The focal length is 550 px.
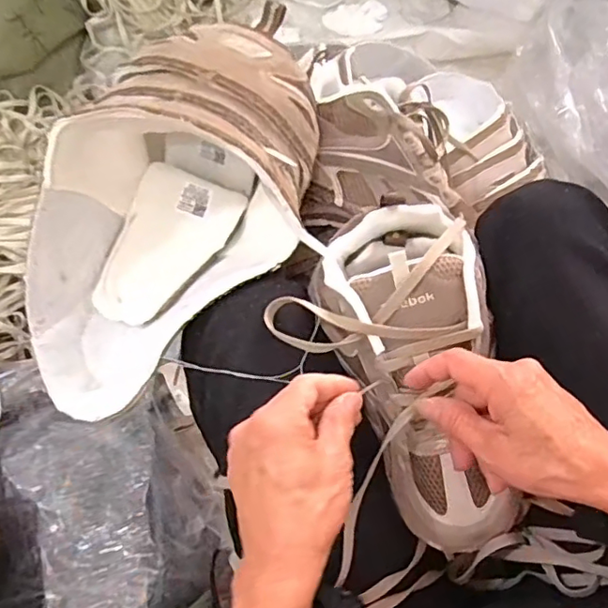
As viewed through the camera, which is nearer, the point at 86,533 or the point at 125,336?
the point at 125,336

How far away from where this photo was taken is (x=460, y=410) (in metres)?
0.306

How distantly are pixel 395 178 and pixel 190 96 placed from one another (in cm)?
16.5

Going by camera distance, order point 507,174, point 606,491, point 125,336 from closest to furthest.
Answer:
1. point 606,491
2. point 125,336
3. point 507,174

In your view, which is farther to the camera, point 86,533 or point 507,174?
point 86,533

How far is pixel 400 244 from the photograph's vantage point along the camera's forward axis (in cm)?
38.9

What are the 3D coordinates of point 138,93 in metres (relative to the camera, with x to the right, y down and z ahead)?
(-0.107, -0.142, 0.421)

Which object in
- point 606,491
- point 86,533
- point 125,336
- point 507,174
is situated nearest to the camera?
point 606,491

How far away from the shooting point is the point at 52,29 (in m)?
0.894

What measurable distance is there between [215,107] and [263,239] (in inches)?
3.66

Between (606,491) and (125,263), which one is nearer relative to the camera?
(606,491)

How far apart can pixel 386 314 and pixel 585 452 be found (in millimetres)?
144

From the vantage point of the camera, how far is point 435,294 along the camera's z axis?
0.344m

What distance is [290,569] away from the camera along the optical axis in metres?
0.267

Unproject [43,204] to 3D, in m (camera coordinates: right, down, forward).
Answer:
(-0.166, -0.063, 0.411)

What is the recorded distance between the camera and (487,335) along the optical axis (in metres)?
0.350

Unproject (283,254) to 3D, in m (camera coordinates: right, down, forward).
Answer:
(-0.009, -0.032, 0.395)

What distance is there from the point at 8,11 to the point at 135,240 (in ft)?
1.885

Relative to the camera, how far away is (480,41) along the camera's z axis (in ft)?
2.761

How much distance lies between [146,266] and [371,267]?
17.7cm

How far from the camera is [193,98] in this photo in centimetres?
40.9

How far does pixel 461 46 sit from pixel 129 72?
23.02 inches

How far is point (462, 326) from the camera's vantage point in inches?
13.52
